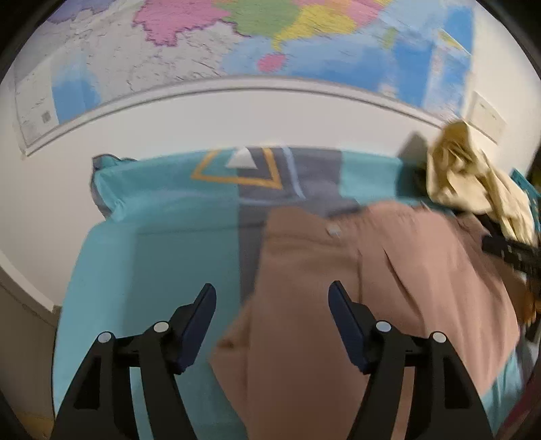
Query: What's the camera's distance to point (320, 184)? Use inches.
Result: About 12.6 in from the camera.
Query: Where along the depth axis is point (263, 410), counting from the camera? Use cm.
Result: The depth is 10.7 cm.
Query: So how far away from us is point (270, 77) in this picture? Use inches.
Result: Looks like 8.5 in.
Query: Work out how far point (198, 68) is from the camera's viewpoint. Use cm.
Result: Around 19.1 cm.
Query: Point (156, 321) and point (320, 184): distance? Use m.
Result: I'd say 0.292 m.
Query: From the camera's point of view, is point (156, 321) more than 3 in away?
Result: Yep.
